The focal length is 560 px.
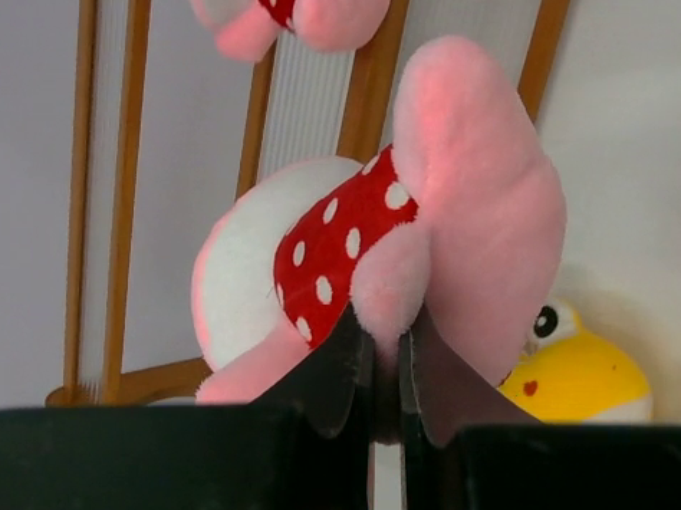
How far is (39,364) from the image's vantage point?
60.0 cm

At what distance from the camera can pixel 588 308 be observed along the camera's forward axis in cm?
41.8

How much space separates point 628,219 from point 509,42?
0.18m

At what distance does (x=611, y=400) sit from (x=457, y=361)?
29.5 centimetres

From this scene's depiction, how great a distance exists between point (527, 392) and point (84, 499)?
376 millimetres

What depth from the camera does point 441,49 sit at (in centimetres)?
14.1

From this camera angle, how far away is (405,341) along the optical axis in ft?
0.35

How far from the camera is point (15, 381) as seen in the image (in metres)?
0.59

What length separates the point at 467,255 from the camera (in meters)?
0.14

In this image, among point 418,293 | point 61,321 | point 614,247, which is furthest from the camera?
point 61,321

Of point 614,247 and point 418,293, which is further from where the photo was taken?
point 614,247

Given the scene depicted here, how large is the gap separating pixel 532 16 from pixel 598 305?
234 mm

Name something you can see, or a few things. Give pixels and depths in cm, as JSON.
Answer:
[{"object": "red dotted outfit", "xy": [367, 219], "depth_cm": 15.3}]

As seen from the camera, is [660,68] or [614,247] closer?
[660,68]

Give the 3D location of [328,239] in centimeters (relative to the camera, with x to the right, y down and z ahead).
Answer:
(-0.3, -0.5, 16.5)

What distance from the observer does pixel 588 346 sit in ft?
1.19

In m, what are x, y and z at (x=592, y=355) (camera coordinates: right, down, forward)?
(0.165, 0.066, 0.356)

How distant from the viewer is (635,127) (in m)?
0.38
